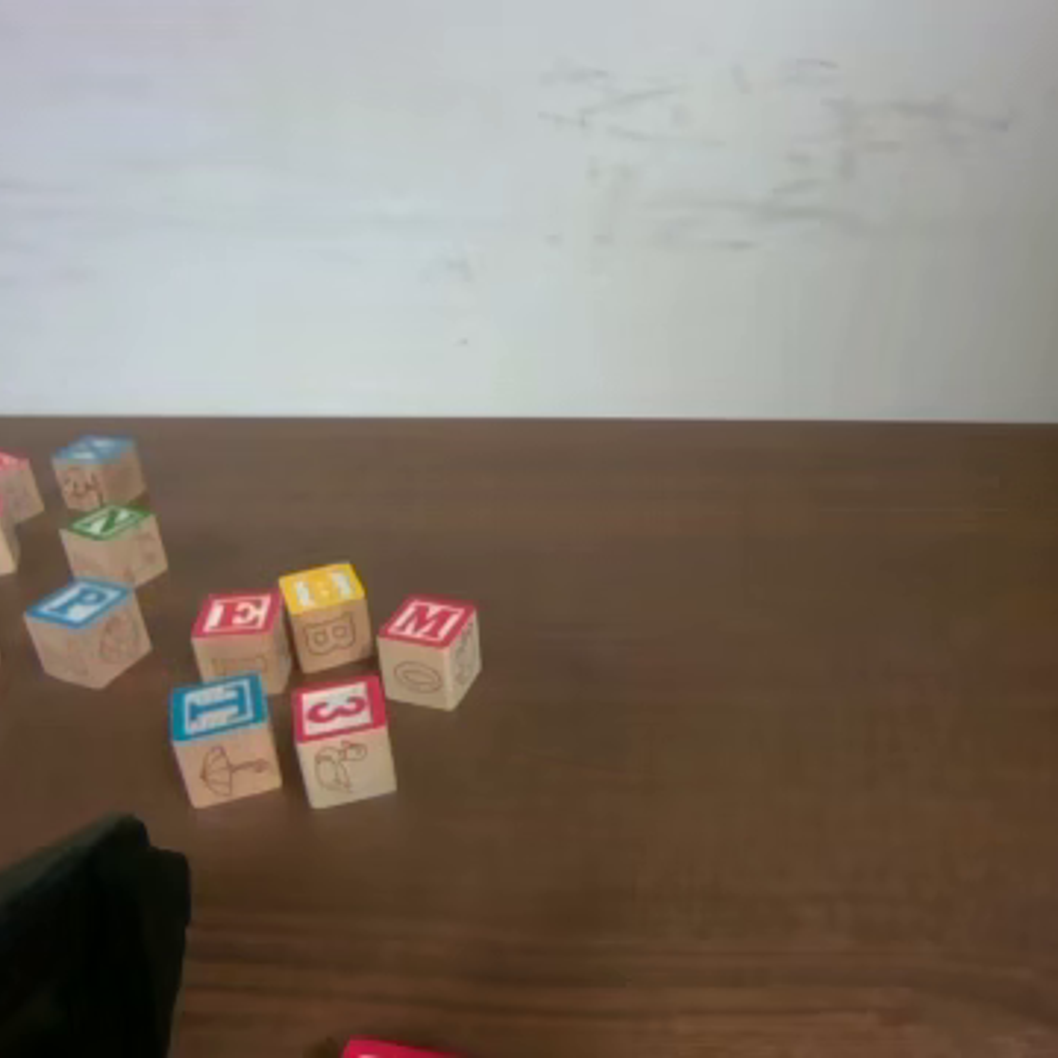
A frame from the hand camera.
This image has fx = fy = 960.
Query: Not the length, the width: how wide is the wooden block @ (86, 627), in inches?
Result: Looks like 1.6 inches.
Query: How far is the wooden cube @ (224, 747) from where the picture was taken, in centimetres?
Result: 32.3 centimetres or so.
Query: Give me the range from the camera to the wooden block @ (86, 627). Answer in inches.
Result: 14.7 inches, roughly.
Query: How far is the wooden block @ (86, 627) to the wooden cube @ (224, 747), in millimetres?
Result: Estimated: 98 millimetres.
